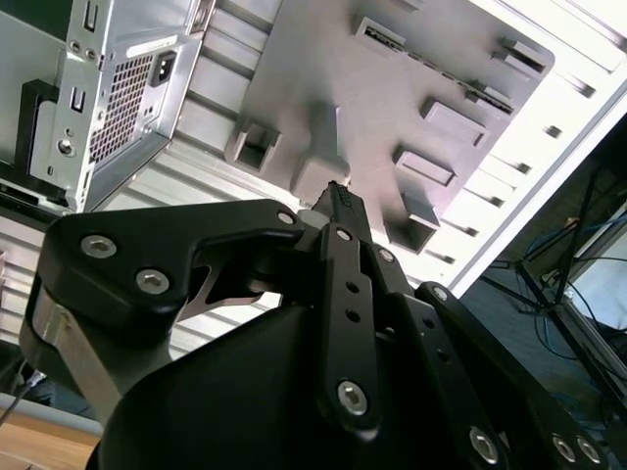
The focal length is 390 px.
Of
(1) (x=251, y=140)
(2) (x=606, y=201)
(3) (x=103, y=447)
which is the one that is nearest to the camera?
(3) (x=103, y=447)

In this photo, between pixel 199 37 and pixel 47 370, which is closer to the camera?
pixel 47 370

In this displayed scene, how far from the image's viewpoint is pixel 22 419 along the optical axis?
31.10 inches

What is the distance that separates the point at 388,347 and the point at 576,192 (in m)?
1.45

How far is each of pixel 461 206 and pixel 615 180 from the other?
1141mm

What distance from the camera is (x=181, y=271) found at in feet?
0.26

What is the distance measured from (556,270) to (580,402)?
2.963ft

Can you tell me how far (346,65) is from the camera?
0.32 metres

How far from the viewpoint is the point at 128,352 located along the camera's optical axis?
0.239 ft

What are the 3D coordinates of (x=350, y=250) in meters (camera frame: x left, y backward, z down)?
(-0.011, -0.116, 0.005)

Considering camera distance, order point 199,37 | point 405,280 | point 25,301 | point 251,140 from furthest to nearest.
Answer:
1. point 25,301
2. point 251,140
3. point 199,37
4. point 405,280

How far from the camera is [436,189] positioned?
1.223 ft

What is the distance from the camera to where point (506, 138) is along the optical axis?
353 millimetres

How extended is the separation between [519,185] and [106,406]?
1.302 feet

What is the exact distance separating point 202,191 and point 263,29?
161mm

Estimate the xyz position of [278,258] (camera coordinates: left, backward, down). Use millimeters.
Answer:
(10, -117, 8)

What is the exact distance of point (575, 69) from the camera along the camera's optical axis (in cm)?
32.0

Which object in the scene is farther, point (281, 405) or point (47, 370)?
point (47, 370)

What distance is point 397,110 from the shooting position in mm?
335

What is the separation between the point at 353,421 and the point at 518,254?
1517mm

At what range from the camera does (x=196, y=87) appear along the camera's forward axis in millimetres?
338

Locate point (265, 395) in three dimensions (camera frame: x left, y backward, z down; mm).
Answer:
(8, -66, 28)

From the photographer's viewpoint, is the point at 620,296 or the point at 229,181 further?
the point at 620,296
